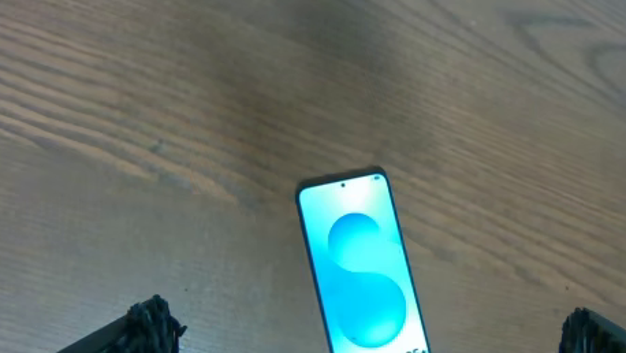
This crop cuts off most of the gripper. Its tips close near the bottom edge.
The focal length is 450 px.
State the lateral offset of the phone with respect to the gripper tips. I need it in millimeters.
Left: 4 mm

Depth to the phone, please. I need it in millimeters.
335 mm

